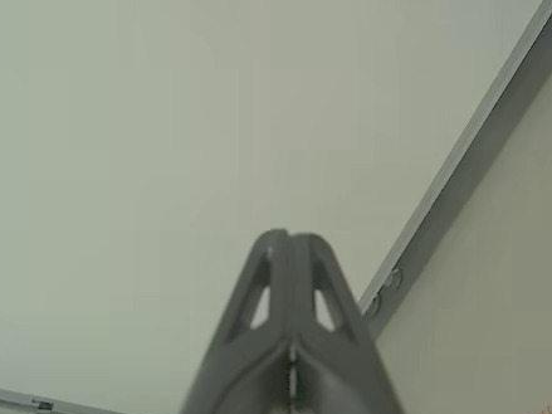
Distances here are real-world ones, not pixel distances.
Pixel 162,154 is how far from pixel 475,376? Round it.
Roughly 50 cm in a straight line.
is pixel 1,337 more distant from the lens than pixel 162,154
Yes
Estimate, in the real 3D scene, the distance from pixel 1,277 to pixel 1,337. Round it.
I'd say 12 cm.
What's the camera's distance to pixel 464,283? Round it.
That's 87 cm.
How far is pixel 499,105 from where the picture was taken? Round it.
I'd estimate 80 cm.
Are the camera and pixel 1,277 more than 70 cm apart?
Yes
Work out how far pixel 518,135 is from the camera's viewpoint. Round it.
The camera is 85 cm from pixel 518,135.
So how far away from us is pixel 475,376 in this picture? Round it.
I'd say 80 cm.
